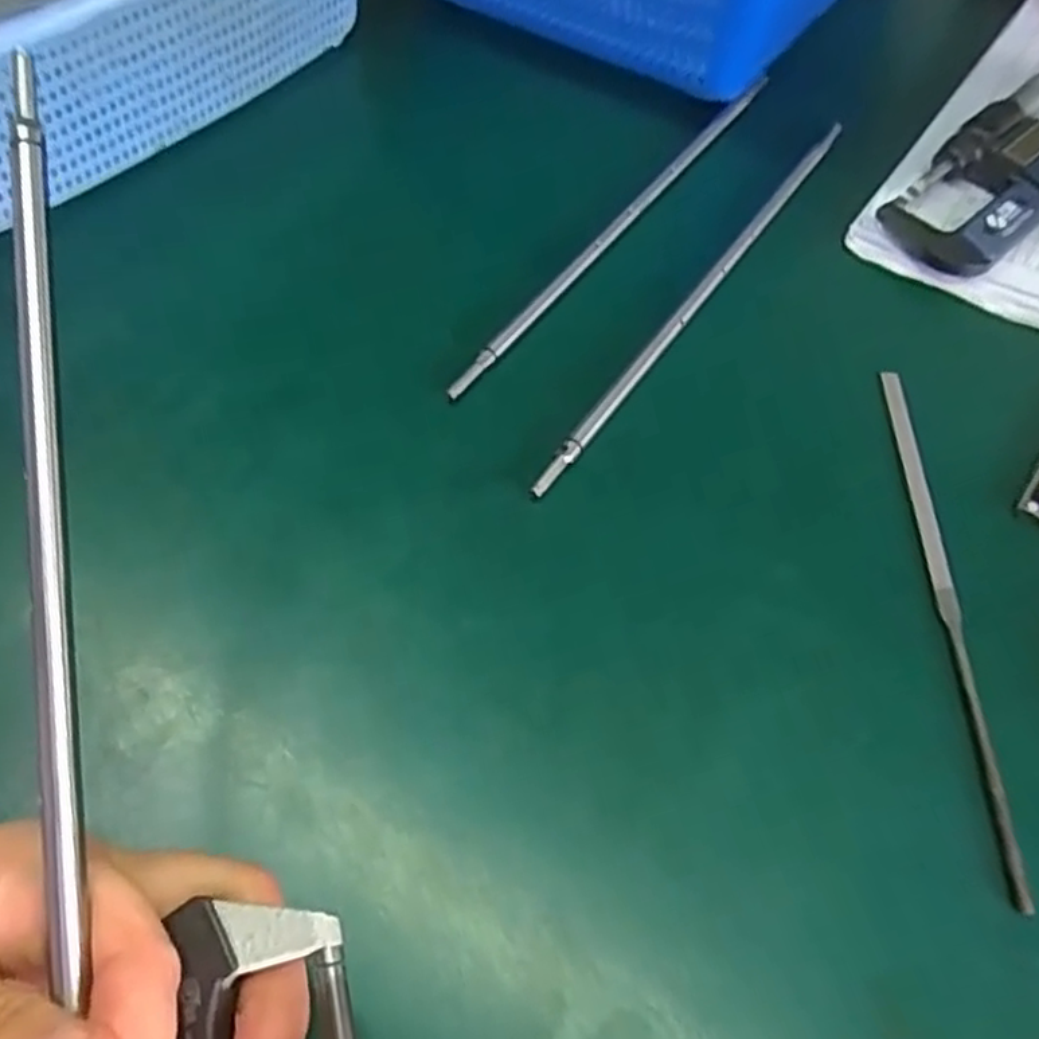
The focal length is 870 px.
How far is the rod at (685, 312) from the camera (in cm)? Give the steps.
Endpoints: (840, 124), (532, 498)
Physical size ≈ 20.4 cm
Size in pixels = √((840 − 532)² + (498 − 124)²) = 484 px
Depth = focal length × physical size ÷ size in pixels = 870 × 20.4 ÷ 484 = 36.7 cm
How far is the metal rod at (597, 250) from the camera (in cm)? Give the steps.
Endpoints: (766, 77), (448, 397)
Physical size ≈ 20.5 cm
Size in pixels = √((766 − 448)² + (397 − 77)²) = 451 px
Depth = focal length × physical size ÷ size in pixels = 870 × 20.5 ÷ 451 = 39.5 cm
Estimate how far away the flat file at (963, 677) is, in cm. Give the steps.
Endpoints: (890, 371), (1025, 916)
Physical size ≈ 18.5 cm
Size in pixels = √((1025 − 890)² + (916 − 371)²) = 561 px
Depth = focal length × physical size ÷ size in pixels = 870 × 18.5 ÷ 561 = 28.7 cm
